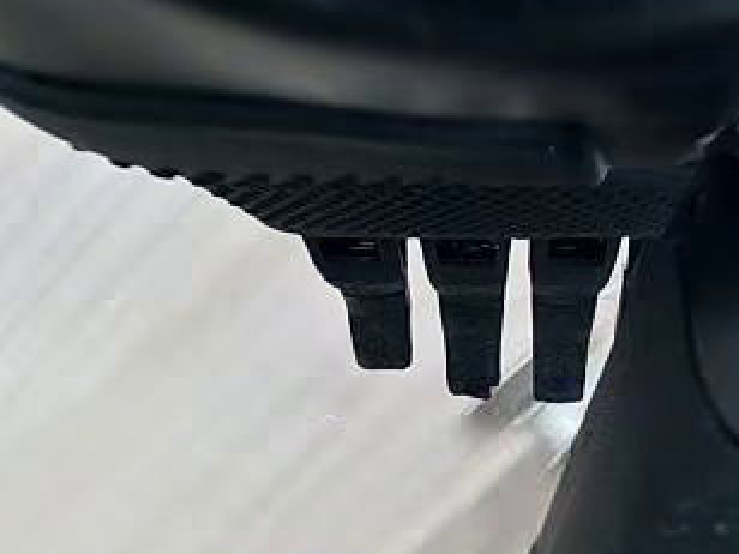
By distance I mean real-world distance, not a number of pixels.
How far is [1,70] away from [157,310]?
7.06 inches

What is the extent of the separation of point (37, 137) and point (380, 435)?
0.460 ft

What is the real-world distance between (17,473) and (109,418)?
0.105 ft

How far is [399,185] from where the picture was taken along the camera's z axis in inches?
3.36

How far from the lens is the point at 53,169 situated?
0.215 metres

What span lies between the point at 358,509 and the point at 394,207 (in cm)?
22.2

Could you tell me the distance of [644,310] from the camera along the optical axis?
58 millimetres

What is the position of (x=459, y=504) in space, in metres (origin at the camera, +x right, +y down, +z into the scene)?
(0.037, 0.096, 0.300)

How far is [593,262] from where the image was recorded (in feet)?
0.384

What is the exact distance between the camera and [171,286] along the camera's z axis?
9.24 inches

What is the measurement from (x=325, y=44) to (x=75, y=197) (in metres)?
0.183

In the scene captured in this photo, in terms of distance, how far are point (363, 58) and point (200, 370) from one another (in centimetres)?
20.8

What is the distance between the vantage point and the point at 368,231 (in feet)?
0.330

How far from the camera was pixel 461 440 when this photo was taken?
0.283 meters

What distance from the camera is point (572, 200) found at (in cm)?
8.4

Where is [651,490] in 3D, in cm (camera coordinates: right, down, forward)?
(2.3, 1.8, 5.6)

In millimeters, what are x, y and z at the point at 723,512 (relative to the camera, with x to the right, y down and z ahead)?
(28, 19, 53)

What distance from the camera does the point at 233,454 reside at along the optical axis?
26.4 centimetres
